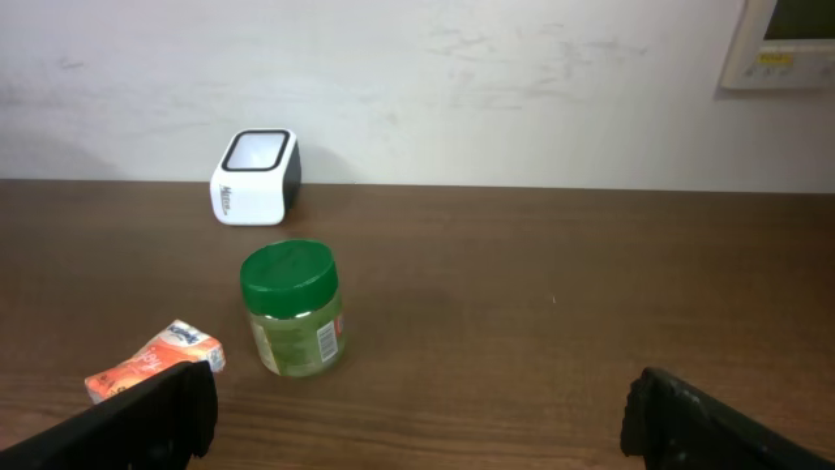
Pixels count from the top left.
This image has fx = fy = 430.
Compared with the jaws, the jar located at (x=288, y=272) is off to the left.
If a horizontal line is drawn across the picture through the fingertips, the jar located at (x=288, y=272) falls above it.
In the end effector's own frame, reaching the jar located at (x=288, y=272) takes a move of 9 cm to the left, 7 cm down and 18 cm forward.
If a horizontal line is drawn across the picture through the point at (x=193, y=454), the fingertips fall above it.
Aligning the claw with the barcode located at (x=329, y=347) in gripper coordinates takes 6 cm to the left and 14 cm down.
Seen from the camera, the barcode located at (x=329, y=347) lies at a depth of 31 cm.
